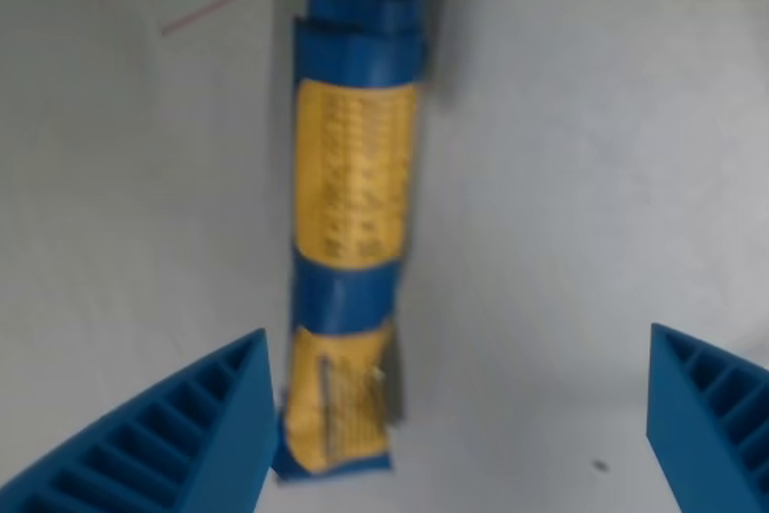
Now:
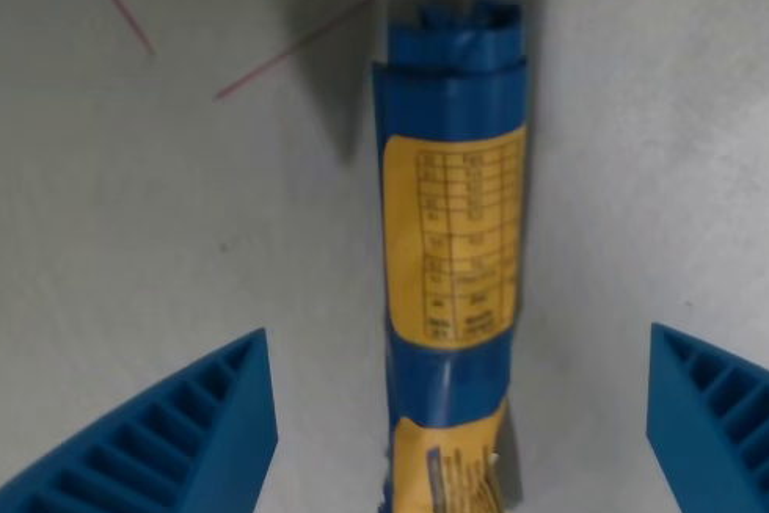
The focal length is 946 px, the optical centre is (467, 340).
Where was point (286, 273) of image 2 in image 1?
[209, 196]
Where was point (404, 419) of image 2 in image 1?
[300, 327]
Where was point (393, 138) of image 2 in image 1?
[305, 81]
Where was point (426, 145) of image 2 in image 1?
[331, 88]
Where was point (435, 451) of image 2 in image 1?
[326, 357]
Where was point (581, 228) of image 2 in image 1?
[467, 180]
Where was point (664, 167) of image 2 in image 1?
[540, 134]
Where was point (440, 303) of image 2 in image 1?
[335, 226]
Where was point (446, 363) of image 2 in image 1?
[338, 279]
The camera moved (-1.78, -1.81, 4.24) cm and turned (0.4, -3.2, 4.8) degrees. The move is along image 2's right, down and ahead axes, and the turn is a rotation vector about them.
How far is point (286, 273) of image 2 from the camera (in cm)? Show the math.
Same point in image 1: (209, 196)
Lens distortion: small
Corrected for the turn = (209, 196) rotated by (-0.4, 3.2, -4.8) degrees = (254, 224)
Shift in y = 224 - 273 = -49 px
Pixels from centre = 224 - 340 = -116 px
Depth = (focal length * move down - pixels from centre * move ahead) / shift = (946 * (-1.81) - (-116) * 4.24) / (-49) = (-1712.26 - (-491.84)) / (-49) = -1220.42 / (-49) = 24.9 cm
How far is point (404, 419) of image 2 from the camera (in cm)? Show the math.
Same point in image 1: (300, 327)
Lens distortion: small
Corrected for the turn = (300, 327) rotated by (-0.4, 3.2, -4.8) degrees = (354, 345)
Shift in y = 345 - 419 = -74 px
Pixels from centre = 345 - 340 = 5 px
Depth = (focal length * move down - pixels from centre * move ahead) / shift = (946 * (-1.81) - 5 * 4.24) / (-74) = (-1712.26 - 21.2) / (-74) = -1733.46 / (-74) = 23.4 cm
